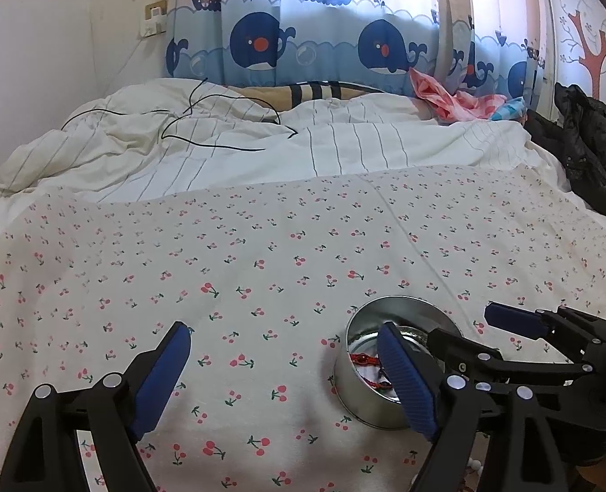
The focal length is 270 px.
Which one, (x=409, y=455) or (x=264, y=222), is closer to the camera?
(x=409, y=455)

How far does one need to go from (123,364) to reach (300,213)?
0.950 ft

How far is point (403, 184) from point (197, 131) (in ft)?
1.727

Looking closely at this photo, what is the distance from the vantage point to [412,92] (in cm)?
88.9

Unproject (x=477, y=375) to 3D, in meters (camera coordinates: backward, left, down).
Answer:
(-0.094, -0.080, 0.057)

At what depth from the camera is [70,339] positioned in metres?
0.189

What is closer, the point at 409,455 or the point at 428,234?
the point at 409,455

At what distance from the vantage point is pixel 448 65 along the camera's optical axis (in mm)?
752

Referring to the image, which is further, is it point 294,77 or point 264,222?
point 294,77

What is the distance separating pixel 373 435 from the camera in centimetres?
15.6

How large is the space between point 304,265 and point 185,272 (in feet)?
0.436

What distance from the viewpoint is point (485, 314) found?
0.579ft

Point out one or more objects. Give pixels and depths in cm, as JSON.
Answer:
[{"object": "round metal tin", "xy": [376, 411], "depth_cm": 15.2}, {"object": "cherry-print sheet", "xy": [266, 248], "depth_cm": 32.1}]

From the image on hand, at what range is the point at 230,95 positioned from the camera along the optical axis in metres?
0.762

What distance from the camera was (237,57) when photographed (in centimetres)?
77.0

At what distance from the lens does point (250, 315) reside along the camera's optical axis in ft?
0.799

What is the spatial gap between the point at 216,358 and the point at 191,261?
0.128 m

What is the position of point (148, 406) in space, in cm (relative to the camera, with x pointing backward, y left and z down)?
(-6.2, 4.6, 4.9)
